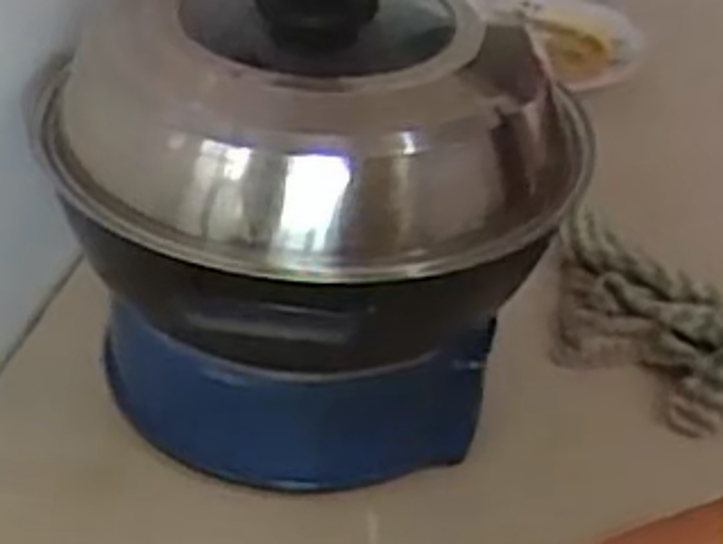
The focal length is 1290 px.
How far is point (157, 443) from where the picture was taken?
83.7 centimetres

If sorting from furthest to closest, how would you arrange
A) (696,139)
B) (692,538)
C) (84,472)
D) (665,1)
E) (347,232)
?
(665,1)
(696,139)
(84,472)
(347,232)
(692,538)

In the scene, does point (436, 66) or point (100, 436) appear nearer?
point (436, 66)

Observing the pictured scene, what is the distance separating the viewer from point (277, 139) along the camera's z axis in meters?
0.659

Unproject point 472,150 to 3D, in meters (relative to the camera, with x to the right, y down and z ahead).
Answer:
(0.058, -0.064, 0.683)

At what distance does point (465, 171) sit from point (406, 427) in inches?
7.63

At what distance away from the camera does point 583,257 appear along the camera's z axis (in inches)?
39.05

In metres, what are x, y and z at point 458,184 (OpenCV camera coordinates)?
(0.051, -0.046, 0.684)

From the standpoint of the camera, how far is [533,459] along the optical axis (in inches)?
33.84

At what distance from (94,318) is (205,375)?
0.149 meters

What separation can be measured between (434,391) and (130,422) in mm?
205

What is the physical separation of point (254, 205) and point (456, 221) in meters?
0.107

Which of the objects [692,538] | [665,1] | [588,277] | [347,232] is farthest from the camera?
[665,1]

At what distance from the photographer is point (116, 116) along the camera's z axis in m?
0.714

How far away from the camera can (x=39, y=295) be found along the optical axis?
0.889 m

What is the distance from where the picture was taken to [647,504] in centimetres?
84.7

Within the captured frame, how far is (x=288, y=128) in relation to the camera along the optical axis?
0.661 metres

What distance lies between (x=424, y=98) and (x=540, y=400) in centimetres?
32.2

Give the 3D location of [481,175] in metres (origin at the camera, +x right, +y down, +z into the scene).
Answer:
(0.063, -0.051, 0.690)

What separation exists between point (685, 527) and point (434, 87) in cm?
34.2

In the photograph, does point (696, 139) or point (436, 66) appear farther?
point (696, 139)

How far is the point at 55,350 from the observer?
2.877 feet

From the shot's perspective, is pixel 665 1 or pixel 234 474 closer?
pixel 234 474
